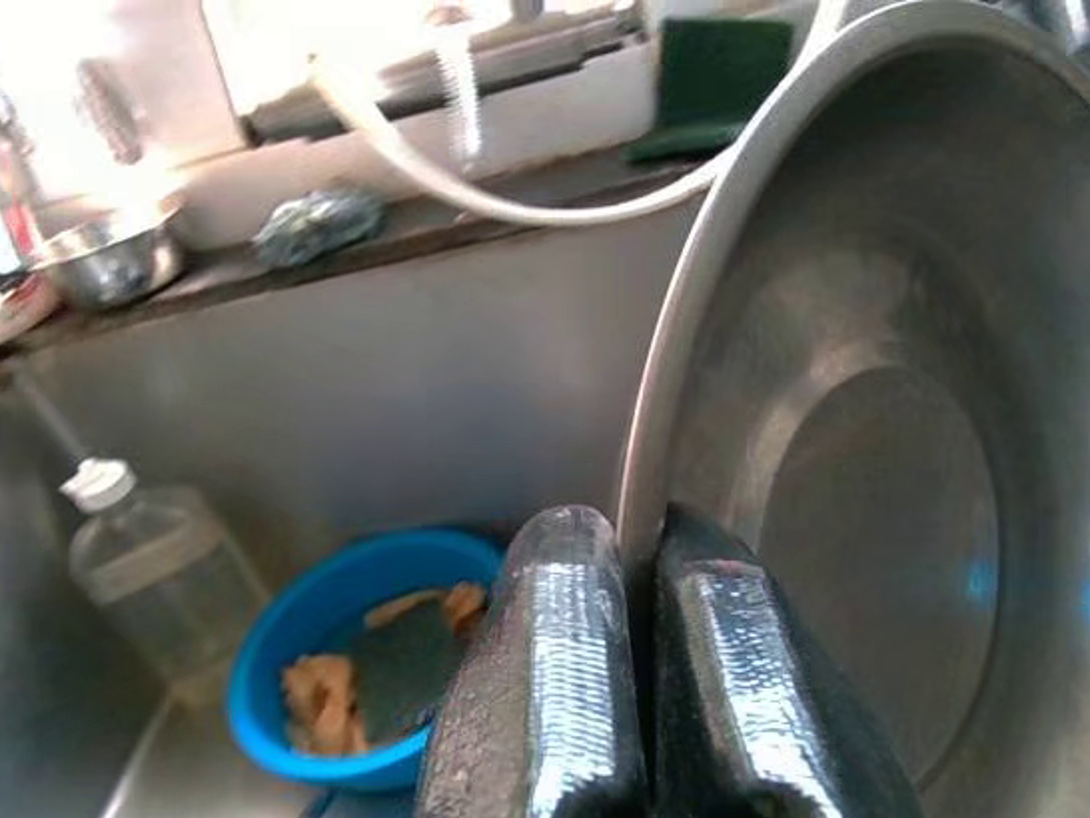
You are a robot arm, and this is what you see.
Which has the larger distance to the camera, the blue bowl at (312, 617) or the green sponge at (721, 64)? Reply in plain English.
The more distant is the blue bowl.

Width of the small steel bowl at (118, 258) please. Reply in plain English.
Close to 63 millimeters.

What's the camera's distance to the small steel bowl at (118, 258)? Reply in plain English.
Maybe 390 millimeters.

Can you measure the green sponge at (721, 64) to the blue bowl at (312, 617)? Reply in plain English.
My estimate is 365 millimeters.

